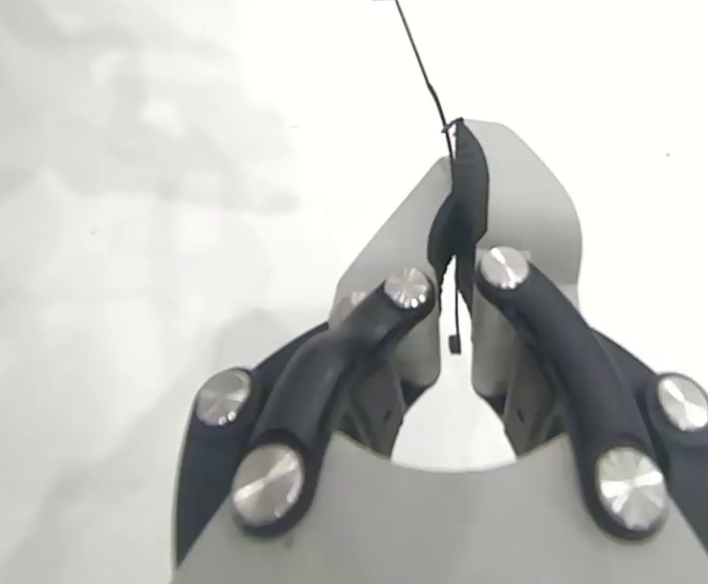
How far back from the lens is the spot at (x=315, y=57), in mm? A rough figure will do. Answer in JSON. -> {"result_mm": 235}
depth check: the spot at (x=556, y=471) beyond the spot at (x=168, y=363)? Answer in JSON. -> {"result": false}
Determine the distance from the spot at (x=168, y=363) to the spot at (x=104, y=363). (Unit: mm) A rough figure will do. Answer in JSON. -> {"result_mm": 21}
Is the spot at (x=81, y=454) less than 370 mm from the camera? Answer in JSON. -> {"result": true}
